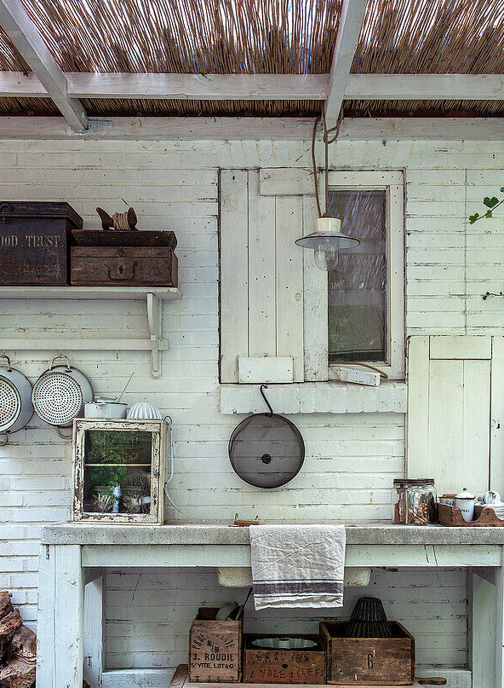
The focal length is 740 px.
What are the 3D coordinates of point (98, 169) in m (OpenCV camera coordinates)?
(-0.79, -0.90, 3.93)

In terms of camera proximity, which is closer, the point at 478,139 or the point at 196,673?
the point at 196,673

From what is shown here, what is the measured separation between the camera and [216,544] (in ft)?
10.4

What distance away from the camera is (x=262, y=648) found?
3.43 metres

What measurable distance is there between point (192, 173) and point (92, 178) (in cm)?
52

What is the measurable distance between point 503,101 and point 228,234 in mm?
1550

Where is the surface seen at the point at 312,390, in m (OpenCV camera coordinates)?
(0.31, 0.23, 3.72)

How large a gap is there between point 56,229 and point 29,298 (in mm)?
487

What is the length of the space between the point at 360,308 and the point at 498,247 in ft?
2.57

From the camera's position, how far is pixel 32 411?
12.4 ft

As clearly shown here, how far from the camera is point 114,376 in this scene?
3.83 meters

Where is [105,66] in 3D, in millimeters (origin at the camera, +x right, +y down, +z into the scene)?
(-672, -1274, 3534)

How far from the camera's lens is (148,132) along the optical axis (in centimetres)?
391

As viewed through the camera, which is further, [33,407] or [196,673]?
[33,407]

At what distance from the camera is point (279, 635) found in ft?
11.9

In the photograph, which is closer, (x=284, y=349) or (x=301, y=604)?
(x=301, y=604)

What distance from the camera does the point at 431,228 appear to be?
387cm

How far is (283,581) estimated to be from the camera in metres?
3.10

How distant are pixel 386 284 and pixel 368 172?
23.3 inches

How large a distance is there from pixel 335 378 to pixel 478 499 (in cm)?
94

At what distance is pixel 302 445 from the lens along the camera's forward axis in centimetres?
366
